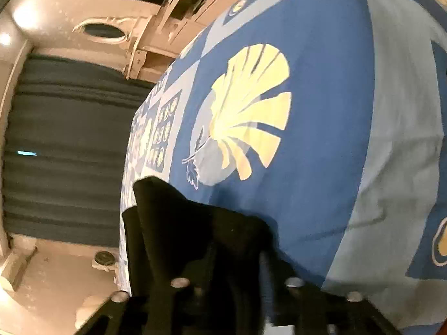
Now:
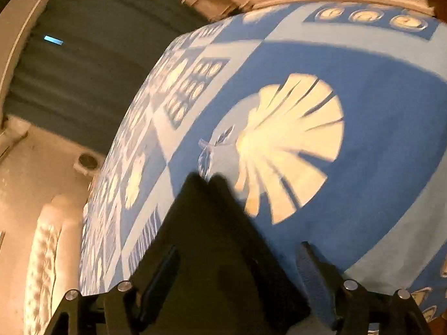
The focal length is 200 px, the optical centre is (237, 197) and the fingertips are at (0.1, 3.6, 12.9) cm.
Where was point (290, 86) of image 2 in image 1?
[232, 66]
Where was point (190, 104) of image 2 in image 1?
[165, 144]
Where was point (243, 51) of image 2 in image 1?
[189, 76]
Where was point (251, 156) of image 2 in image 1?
[225, 133]
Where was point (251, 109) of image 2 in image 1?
[211, 104]
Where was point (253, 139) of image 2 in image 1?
[222, 120]
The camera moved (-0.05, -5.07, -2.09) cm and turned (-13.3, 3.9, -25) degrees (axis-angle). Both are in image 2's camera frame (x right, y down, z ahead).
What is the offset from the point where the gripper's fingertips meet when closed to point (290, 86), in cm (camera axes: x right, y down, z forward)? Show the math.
Same point in image 1: (232, 66)
Lens distortion: too large to triangulate
Estimated depth ≈ 14.7 cm
Right of the camera ≈ 4.5 cm
Down from the camera ≈ -9.4 cm
From the fingertips = (right, down, depth) - fingertips = (4.5, -9.4, 14.7) - (0.1, 3.6, 12.9) = (4.4, -13.0, 1.8) cm
Between the fingers? no
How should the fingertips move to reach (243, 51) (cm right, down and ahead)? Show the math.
Same point in image 1: (189, 76)
Lens distortion: large, but it mostly cancels out here
With the camera's turn undone = (189, 76) rotated by (13.3, -3.9, 25) degrees = (243, -15)
Parallax in y = -15 - 51 = -66 px
Pixels from centre = -15 - 197 = -212 px
Depth = (focal length × move down - pixels from centre × move ahead) / parallax = (200 × (-5.07) - (-212) × (-2.09)) / (-66) = (-1014 - 443.08) / (-66) = -1457.08 / (-66) = 22.1 cm
Right of the camera ≈ 0.9 cm
Down from the camera ≈ -20.1 cm
From the fingertips = (right, down, depth) - fingertips = (0.9, -20.1, 22.1) - (0.1, 3.6, 12.9) = (0.8, -23.7, 9.2) cm
Between the fingers? no
